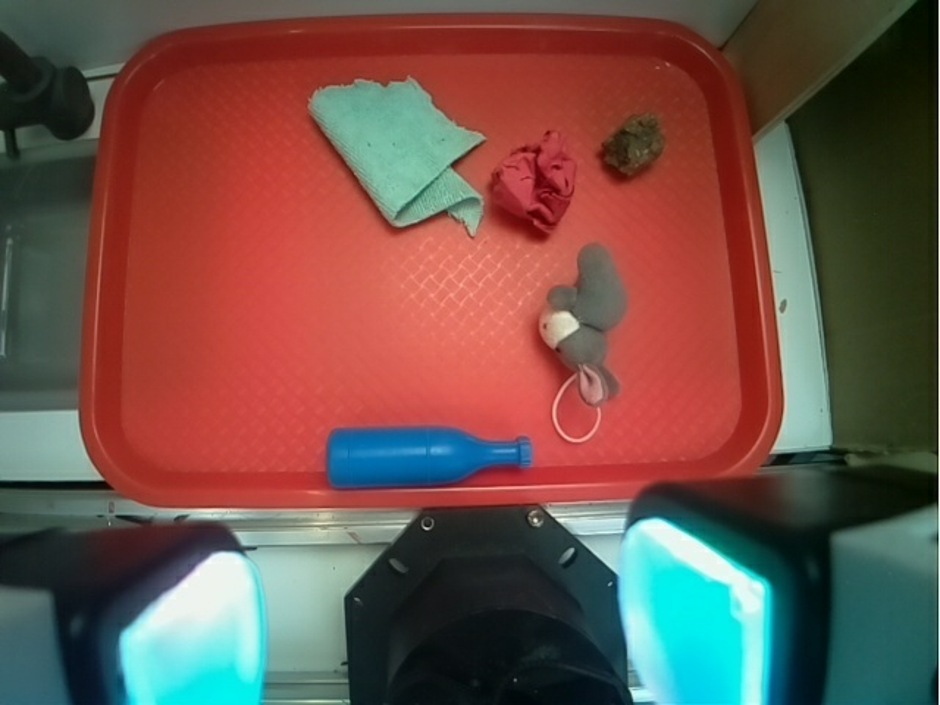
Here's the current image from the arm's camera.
**Question:** For a viewer looking at a mirror reflection of this photo, which item sits on the left-hand side, the blue bottle near x=417, y=457 or the rock?
Options: the blue bottle | the rock
**Answer:** the rock

**Question:** From the camera's view, which of left or right makes the statement 'the blue bottle near x=417, y=457 lies to the ___ of the rock' true?
Options: right | left
**Answer:** left

**Question:** Suppose the picture is rotated 270 degrees counterclockwise. Is the red tray near x=163, y=457 then in the bottom or top half?
Options: bottom | top
**Answer:** top

**Question:** Which of the rock or the grey plush mouse survives longer if the picture is cropped upward from its bottom?
Options: the grey plush mouse | the rock
**Answer:** the rock

